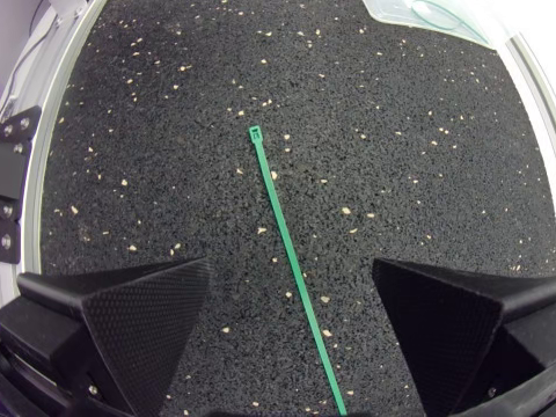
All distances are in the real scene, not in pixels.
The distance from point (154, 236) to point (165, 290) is 12 cm.
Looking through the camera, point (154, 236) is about 18 cm away.
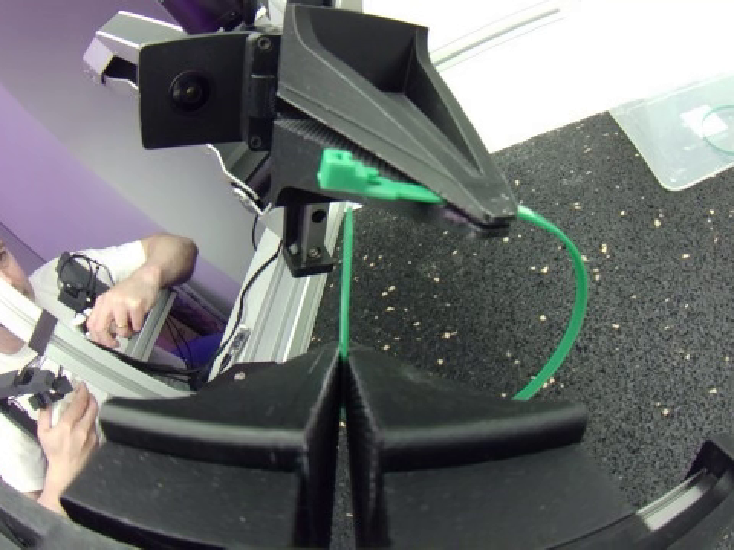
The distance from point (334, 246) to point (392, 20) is 35 cm.
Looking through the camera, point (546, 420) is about 4 cm away.
